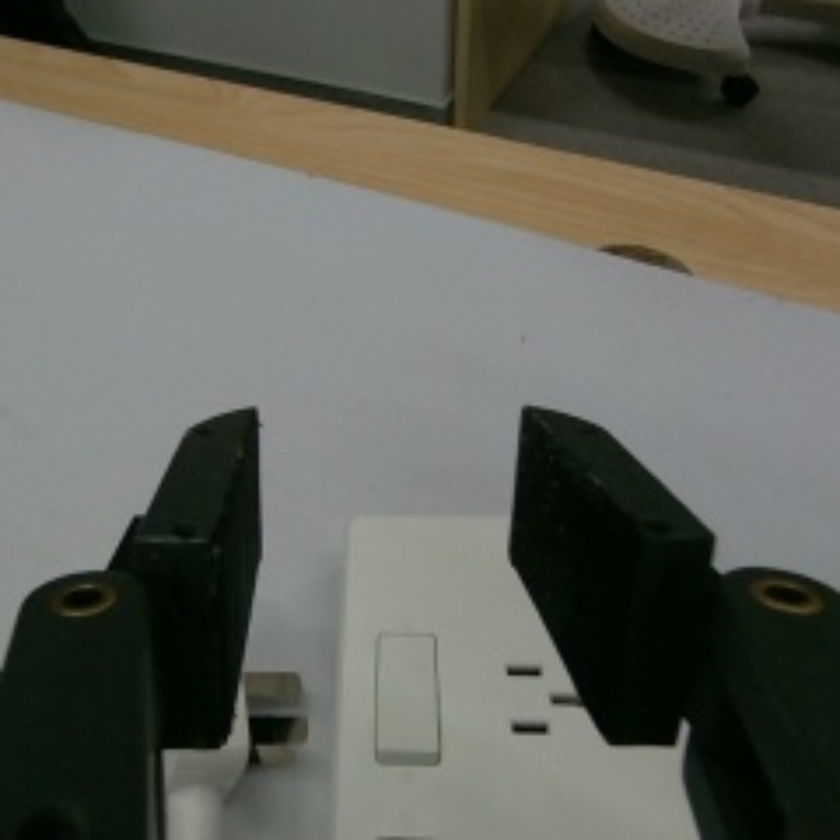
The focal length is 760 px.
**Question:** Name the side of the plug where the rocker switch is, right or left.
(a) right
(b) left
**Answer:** a

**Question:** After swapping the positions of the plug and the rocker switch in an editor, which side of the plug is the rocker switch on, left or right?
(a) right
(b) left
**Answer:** b

